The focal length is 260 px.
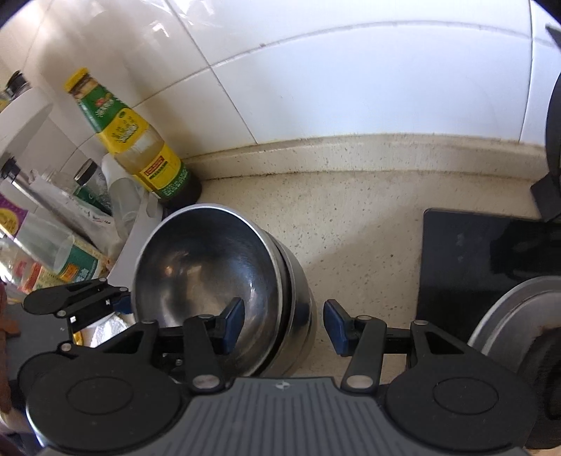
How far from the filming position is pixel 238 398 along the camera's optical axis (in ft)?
0.162

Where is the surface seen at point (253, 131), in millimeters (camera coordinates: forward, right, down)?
(310, -34, -141)

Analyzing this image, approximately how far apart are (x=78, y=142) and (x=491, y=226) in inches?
28.76

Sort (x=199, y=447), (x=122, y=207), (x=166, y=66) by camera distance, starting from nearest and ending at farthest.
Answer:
1. (x=199, y=447)
2. (x=166, y=66)
3. (x=122, y=207)

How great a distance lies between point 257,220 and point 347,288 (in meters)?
0.141

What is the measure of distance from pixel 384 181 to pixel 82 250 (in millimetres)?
384

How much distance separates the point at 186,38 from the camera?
200 mm

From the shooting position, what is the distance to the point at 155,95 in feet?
0.931

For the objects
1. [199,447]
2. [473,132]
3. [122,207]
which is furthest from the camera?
[122,207]

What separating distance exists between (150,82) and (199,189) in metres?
0.182

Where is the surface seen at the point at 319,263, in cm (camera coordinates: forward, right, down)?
(25.4, 3.8, 2.1)

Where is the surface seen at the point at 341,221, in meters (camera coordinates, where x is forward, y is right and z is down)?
(0.270, 0.064, -0.022)

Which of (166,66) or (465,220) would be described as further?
(166,66)

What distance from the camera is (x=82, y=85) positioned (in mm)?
201

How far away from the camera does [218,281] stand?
18.3 centimetres

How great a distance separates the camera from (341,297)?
228 millimetres

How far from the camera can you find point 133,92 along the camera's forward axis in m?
0.282

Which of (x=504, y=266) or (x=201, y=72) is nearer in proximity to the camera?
(x=504, y=266)

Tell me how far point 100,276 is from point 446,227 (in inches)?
16.34

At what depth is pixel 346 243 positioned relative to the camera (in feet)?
0.832

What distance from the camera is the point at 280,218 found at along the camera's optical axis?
0.998 ft

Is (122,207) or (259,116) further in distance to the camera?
(122,207)

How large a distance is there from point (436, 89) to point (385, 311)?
21.1 centimetres
